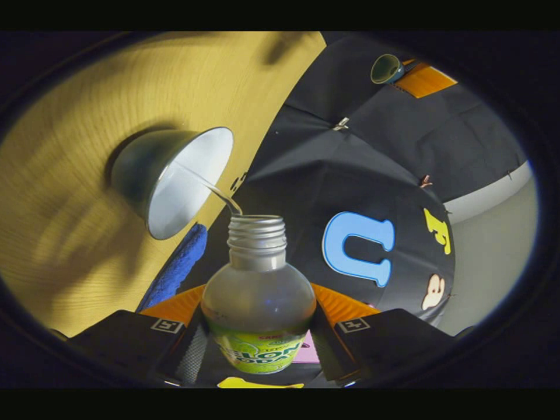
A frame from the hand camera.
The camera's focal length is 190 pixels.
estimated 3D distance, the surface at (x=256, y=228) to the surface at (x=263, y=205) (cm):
53.7
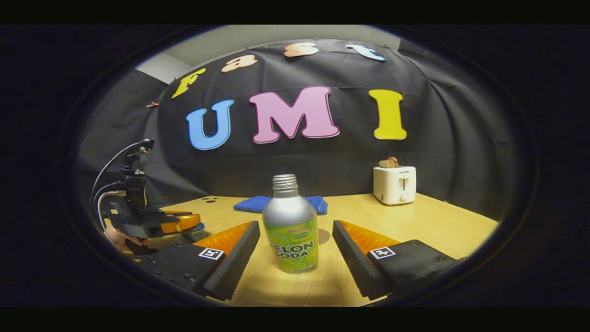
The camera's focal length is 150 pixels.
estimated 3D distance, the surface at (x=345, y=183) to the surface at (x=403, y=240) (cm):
44.5
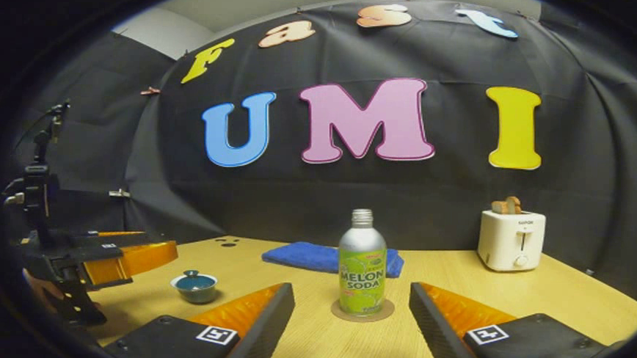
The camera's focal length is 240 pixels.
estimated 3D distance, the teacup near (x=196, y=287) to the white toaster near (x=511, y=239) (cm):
62.1
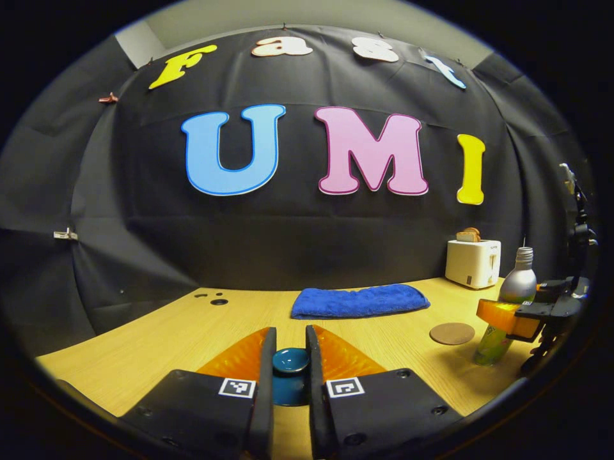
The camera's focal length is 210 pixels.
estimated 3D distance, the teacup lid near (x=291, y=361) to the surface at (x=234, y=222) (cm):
55.6
